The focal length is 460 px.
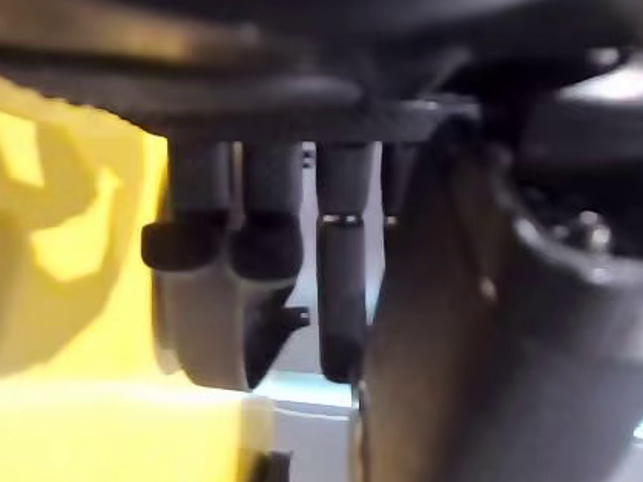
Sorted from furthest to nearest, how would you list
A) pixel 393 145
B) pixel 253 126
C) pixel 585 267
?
pixel 393 145 > pixel 253 126 > pixel 585 267

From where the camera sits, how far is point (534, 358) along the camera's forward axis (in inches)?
1.95

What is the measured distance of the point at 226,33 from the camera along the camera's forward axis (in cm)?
4.6

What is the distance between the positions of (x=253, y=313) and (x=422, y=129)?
0.416 feet

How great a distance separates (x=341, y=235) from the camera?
0.464ft

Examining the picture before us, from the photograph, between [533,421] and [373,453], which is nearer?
[533,421]

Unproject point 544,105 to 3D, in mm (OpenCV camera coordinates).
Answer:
(25, -15, 51)

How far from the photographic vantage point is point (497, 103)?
56 millimetres

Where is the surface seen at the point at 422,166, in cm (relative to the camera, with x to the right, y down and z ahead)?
(1.4, -1.0, 6.5)

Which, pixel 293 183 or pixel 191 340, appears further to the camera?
pixel 191 340

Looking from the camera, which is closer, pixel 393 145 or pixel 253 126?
pixel 253 126

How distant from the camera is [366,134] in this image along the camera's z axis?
0.238ft

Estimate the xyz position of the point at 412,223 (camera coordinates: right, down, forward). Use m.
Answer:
(0.013, -0.002, 0.066)

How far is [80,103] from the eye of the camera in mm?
60

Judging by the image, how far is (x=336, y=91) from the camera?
54 mm

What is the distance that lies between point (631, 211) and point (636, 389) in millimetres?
20

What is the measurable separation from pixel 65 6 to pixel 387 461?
2.96 inches

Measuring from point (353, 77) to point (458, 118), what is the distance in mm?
18

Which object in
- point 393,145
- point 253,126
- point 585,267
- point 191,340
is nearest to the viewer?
point 585,267

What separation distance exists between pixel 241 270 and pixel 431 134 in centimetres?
7.6

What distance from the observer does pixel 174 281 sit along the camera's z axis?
0.521 feet

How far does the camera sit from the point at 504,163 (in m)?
0.05
